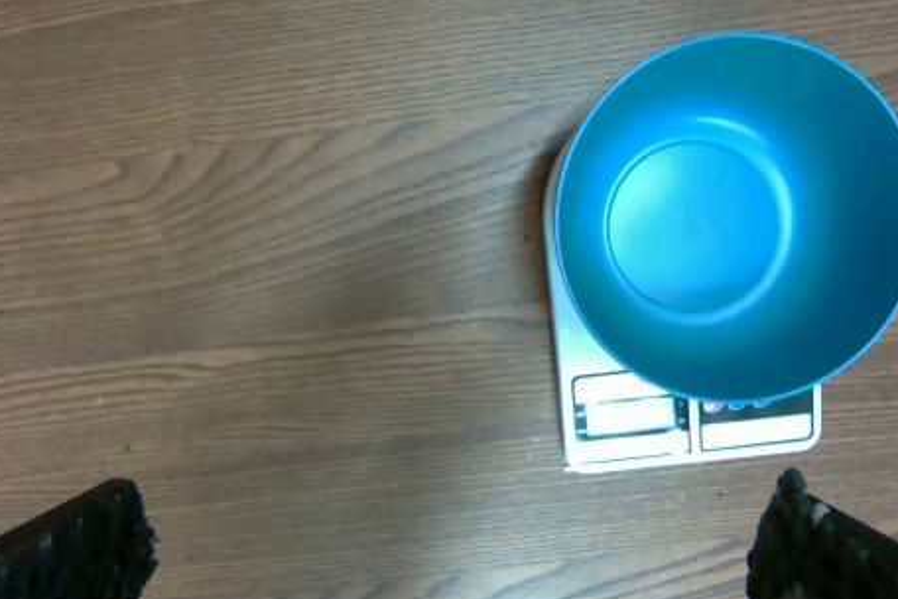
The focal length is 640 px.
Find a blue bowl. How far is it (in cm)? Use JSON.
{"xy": [743, 192], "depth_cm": 35.6}
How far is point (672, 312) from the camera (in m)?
0.362
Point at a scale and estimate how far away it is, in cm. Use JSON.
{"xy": [633, 428], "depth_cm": 38.0}
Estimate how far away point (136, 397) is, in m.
0.397
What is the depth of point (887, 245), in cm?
30.0
